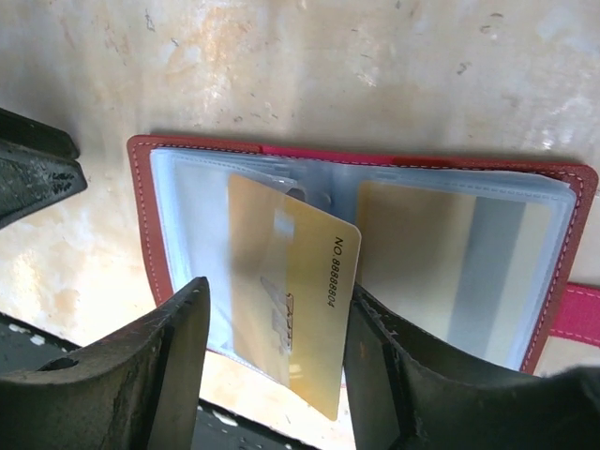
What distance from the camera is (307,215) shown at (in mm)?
123

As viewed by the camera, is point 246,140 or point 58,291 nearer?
point 246,140

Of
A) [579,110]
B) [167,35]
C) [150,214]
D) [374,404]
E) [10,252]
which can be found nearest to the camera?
[374,404]

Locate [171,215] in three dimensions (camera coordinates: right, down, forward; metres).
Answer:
(-0.053, -0.004, 0.163)

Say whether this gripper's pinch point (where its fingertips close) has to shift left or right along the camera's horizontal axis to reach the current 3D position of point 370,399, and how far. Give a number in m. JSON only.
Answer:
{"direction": "right", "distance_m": 0.027}

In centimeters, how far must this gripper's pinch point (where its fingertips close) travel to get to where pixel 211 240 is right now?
3.2

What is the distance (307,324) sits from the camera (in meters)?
0.138

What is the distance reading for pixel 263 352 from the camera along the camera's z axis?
0.159 meters

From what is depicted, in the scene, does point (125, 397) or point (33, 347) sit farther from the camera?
point (33, 347)

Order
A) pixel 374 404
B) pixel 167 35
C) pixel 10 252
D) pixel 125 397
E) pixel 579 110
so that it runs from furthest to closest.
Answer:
pixel 10 252, pixel 167 35, pixel 579 110, pixel 374 404, pixel 125 397

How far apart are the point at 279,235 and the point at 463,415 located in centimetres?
9.0

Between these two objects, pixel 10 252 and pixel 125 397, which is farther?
pixel 10 252

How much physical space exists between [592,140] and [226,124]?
0.117m

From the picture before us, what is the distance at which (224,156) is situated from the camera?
147mm

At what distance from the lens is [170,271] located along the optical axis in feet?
0.581

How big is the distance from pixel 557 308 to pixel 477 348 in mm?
29

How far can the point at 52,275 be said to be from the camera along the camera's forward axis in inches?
8.39

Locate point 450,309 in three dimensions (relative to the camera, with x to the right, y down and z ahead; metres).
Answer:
(0.053, 0.030, 0.146)

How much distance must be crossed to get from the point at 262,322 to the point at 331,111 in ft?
0.267

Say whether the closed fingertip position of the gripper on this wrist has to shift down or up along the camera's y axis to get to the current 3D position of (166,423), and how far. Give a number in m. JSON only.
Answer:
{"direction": "down", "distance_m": 0.023}

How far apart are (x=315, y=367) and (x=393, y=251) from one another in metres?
0.049

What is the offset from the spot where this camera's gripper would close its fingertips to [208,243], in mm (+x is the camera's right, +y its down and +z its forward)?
(-27, -14, 12)

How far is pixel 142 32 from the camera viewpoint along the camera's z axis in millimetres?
147

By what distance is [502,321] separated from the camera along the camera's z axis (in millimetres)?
141

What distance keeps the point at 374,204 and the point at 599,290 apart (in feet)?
0.256

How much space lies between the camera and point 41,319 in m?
0.231

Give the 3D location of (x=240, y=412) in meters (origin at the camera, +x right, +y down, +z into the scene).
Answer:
(-0.031, 0.098, 0.210)
